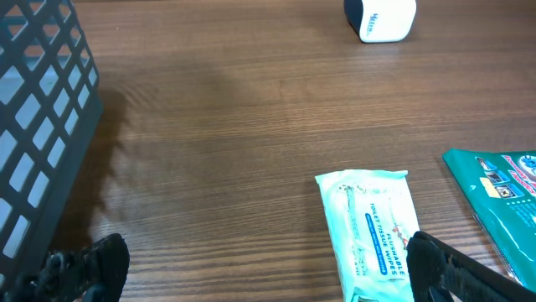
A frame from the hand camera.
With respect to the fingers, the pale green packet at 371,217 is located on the right.
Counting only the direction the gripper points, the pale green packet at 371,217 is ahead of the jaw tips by 4.0 inches.
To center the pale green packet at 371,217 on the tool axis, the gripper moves 3.3 inches right and 2.8 inches down.
